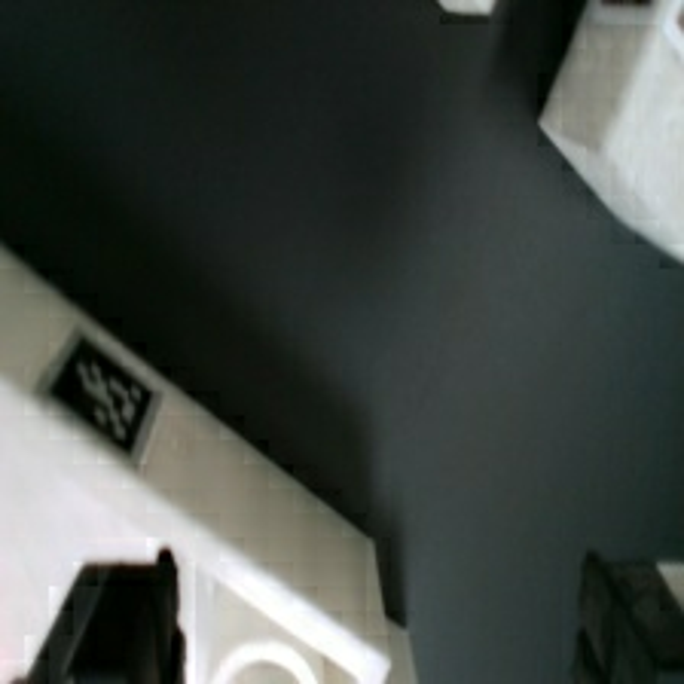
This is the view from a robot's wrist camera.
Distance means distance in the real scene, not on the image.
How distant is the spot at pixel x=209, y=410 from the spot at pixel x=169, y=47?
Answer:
58 mm.
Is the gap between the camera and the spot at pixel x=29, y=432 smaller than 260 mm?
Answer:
Yes.
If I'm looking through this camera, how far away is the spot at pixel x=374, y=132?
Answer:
132 mm.
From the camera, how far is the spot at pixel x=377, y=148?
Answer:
133 mm.
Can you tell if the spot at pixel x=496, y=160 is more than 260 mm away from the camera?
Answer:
No.
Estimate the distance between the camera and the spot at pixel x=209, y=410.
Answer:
144 mm.
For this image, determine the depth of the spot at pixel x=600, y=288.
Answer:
147 mm.
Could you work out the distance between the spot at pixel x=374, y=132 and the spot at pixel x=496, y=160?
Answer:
35 mm.
